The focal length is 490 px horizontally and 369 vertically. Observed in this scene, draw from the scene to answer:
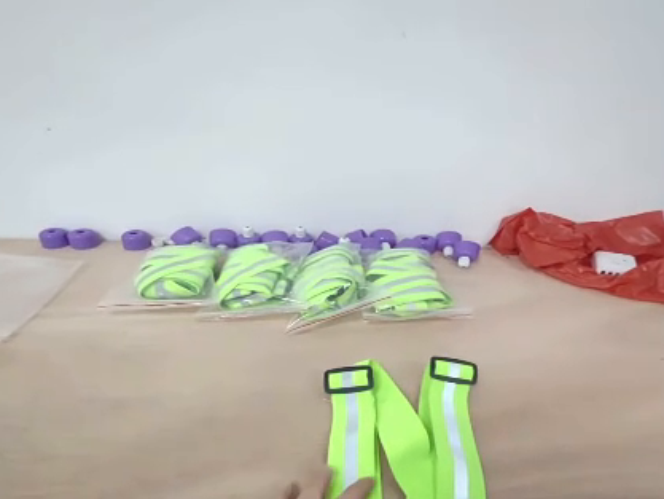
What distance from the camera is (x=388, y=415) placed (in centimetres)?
40.9

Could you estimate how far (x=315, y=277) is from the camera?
23.15 inches

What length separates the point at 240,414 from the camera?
418mm

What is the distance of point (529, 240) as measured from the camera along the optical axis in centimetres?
67.5

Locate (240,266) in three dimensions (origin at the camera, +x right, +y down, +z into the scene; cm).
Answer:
(-11.1, 2.9, 61.0)

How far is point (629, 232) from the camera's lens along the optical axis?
0.72m

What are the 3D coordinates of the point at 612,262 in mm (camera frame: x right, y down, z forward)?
(389, 26, 666)

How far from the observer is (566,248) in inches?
26.51

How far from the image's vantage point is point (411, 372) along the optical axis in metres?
0.47

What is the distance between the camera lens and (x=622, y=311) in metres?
0.59

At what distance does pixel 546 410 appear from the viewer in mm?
428

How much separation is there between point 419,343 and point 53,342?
37.8 centimetres

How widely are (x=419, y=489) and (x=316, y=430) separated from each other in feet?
0.32

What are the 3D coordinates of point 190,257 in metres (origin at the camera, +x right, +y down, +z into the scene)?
(-0.176, 0.015, 0.623)
